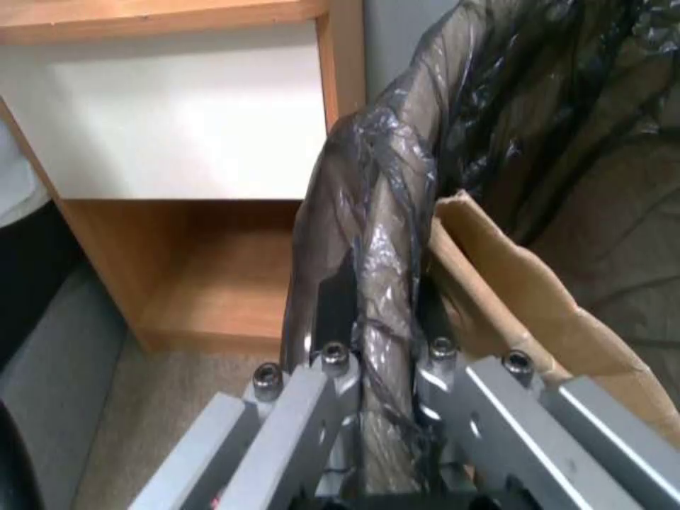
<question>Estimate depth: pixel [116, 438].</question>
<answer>~59.3 cm</answer>
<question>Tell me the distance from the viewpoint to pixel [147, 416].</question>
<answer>~61.3 cm</answer>
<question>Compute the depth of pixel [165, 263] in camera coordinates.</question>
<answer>~67.2 cm</answer>
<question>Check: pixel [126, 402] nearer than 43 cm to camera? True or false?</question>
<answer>false</answer>
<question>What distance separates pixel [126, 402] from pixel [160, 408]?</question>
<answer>~6.6 cm</answer>
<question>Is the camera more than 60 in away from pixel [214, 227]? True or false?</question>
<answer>false</answer>
